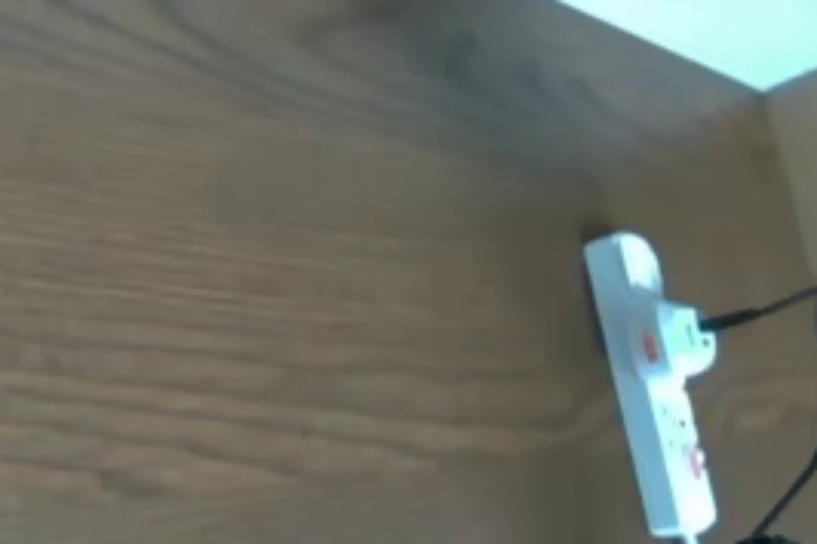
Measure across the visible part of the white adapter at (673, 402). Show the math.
Physical span ≈ 20.5 cm
Edges: (633, 236), (704, 529)
Span in pixels = √((704 - 633)² + (529 - 236)²) = 301 px
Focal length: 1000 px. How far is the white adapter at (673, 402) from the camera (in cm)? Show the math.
Depth = focal length · physical span / span in pixels = 1000 · 20.5 / 301 = 68.1 cm
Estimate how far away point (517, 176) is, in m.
0.69
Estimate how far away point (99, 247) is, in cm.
43.7
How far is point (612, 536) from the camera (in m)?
0.64
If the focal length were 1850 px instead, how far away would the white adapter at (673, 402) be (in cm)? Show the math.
Depth = focal length · physical span / span in pixels = 1850 · 20.5 / 301 = 126.0 cm
